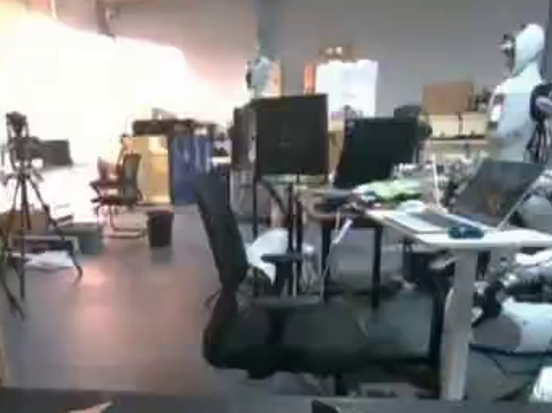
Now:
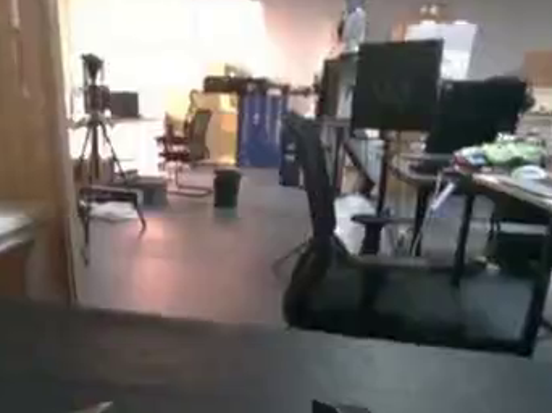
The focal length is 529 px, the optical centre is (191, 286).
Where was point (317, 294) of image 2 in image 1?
[230, 336]
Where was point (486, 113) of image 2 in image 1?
[380, 150]
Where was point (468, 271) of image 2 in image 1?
[385, 292]
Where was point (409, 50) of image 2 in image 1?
[299, 104]
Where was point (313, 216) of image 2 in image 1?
[220, 267]
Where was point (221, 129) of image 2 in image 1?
[154, 170]
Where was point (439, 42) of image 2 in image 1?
[323, 96]
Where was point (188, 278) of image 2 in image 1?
[124, 322]
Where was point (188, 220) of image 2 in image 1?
[124, 263]
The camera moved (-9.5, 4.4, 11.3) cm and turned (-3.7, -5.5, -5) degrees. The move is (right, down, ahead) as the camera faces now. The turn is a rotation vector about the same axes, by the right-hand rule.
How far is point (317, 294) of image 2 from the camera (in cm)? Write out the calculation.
Match in image 1: (230, 336)
Lens distortion: small
Corrected for the turn = (230, 336) rotated by (3.7, 5.5, 5) degrees = (278, 308)
Parallax in x = 278 - 317 = -39 px
Pixels from centre = 278 - 191 = 87 px
Depth = (focal length * move right - pixels from centre * move ahead) / parallax = (529 * (-9.5) - 87 * 11.3) / (-39) = (-5025.5 - 983.1) / (-39) = -6008.6 / (-39) = 154.1 cm
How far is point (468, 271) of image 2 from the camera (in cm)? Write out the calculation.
Match in image 1: (385, 292)
Lens distortion: small
Corrected for the turn = (385, 292) rotated by (3.7, 5.5, 5) degrees = (445, 277)
Parallax in x = 445 - 468 = -23 px
Pixels from centre = 445 - 191 = 254 px
Depth = (focal length * move right - pixels from centre * move ahead) / parallax = (529 * (-9.5) - 254 * 11.3) / (-23) = (-5025.5 - 2870.2) / (-23) = -7895.7 / (-23) = 343.3 cm
